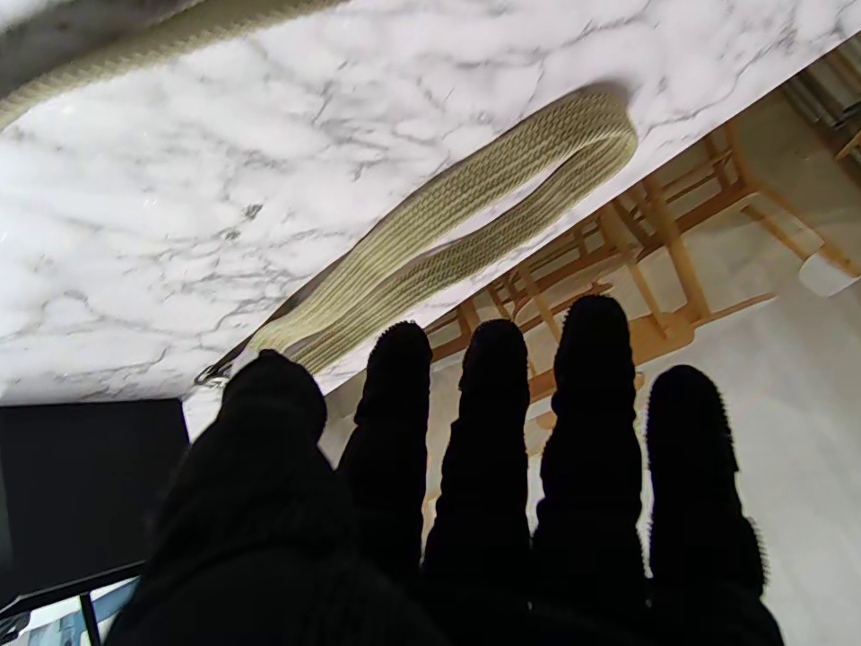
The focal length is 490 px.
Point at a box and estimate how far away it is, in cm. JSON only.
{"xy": [61, 485], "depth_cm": 39.0}
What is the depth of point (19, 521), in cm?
36.0
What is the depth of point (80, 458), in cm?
40.8
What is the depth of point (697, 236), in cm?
60.2
